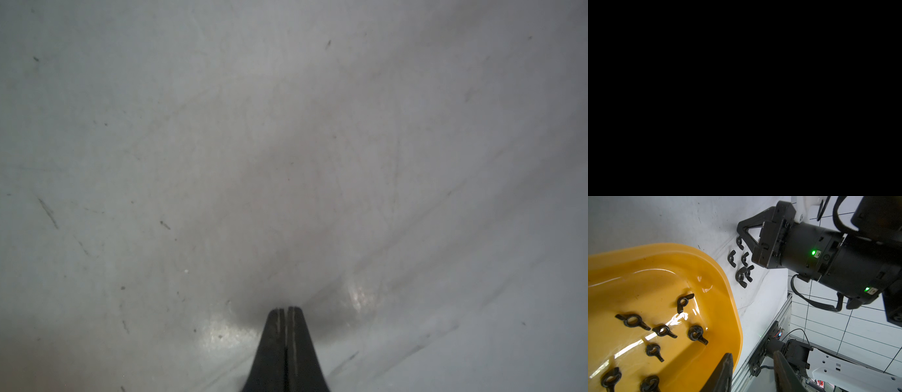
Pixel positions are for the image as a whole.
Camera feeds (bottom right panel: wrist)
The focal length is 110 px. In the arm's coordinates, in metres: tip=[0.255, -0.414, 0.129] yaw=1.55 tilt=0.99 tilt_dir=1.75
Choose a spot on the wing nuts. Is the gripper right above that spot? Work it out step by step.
Wing nuts: pixel (632, 320)
Where the gripper would land: (687, 320)
Error right in the image ≈ -0.047 m
Error up in the image ≈ 0.023 m
Image right, in the arm's axes = (cos(yaw), sin(yaw)) = (cos(1.55), sin(1.55)) = (0.021, 1.000)
Image up, in the arm's axes = (-sin(yaw), cos(yaw)) = (-1.000, 0.021)
Move = error right × image right + error up × image up = -0.047 × (0.021, 1.000) + 0.023 × (-1.000, 0.021) = (-0.024, -0.047) m
Target = tip + move = (0.255, -0.414) + (-0.024, -0.047) = (0.231, -0.461) m
Length of the move = √((-0.024)² + (-0.047)²) = 0.053 m
Lined up (within 0.02 m)? 0.053 ≥ 0.02, so no
